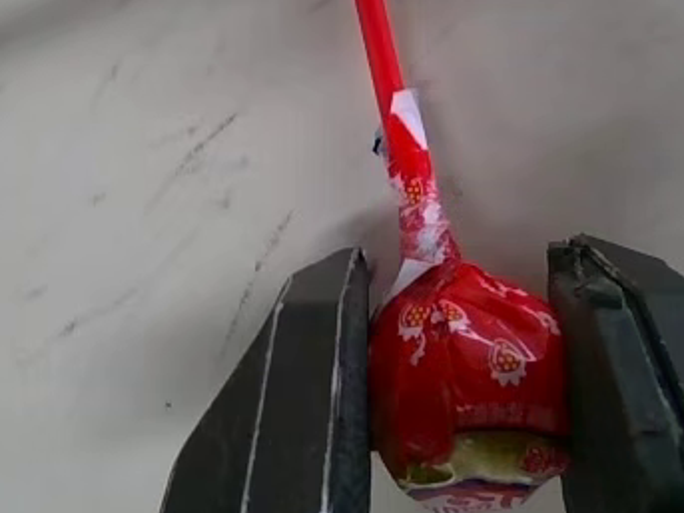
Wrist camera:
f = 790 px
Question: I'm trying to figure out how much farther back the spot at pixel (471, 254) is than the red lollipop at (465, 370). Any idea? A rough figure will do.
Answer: 22 mm behind.

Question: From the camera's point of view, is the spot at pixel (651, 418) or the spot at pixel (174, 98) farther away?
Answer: My answer is the spot at pixel (174, 98).

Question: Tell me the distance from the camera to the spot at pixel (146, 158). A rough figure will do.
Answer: The camera is 114 mm from the spot at pixel (146, 158).

